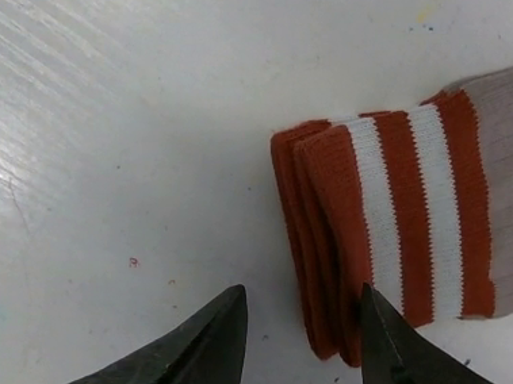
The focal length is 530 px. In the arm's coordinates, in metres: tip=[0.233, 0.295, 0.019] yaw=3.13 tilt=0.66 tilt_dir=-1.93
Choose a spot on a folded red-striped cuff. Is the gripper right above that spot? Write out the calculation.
Folded red-striped cuff: pixel (385, 226)
Going straight down, the gripper lands at: (295, 292)
Error right in the picture: about 0.027 m
Error up in the picture: about 0.019 m
Picture right, in the arm's axes = (cos(yaw), sin(yaw)) = (cos(3.13), sin(3.13)) = (-1.000, 0.012)
Picture up, in the arm's axes = (-sin(yaw), cos(yaw)) = (-0.012, -1.000)
Move = error right * picture right + error up * picture up = 0.027 * (-1.000, 0.012) + 0.019 * (-0.012, -1.000) = (-0.027, -0.019) m
New position = tip + move = (0.233, 0.295) + (-0.027, -0.019) = (0.206, 0.276) m
Distance to move = sqrt((-0.027)^2 + (-0.019)^2) = 0.033 m
Lined up (within 0.02 m)? 0.033 >= 0.02, so no
